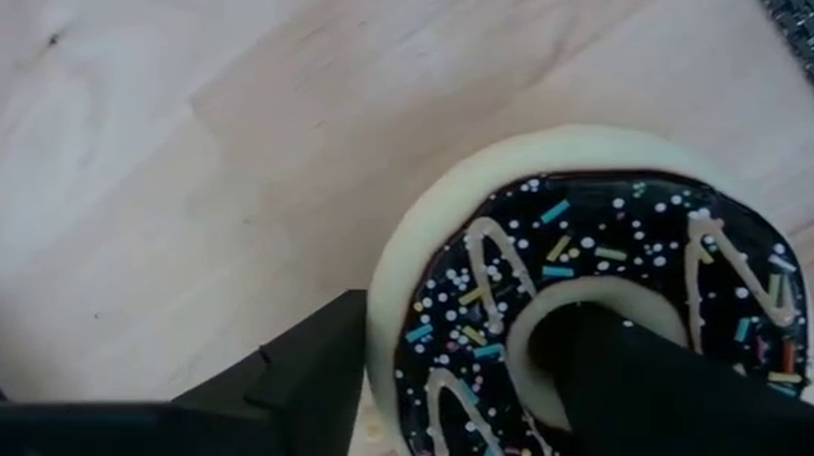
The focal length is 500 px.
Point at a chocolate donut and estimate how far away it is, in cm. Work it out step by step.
Pixel: (584, 215)
Opposite edges: (375, 392), (762, 218)
Apparent size = sqrt((762 - 375)^2 + (392 - 218)^2) = 424 px
True size ≈ 7.2 cm
Depth = focal length * true size / apparent size = 500 * 7.2 / 424 = 8.5 cm
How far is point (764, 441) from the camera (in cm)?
4.8
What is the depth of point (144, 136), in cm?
9.8
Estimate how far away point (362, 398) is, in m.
0.102
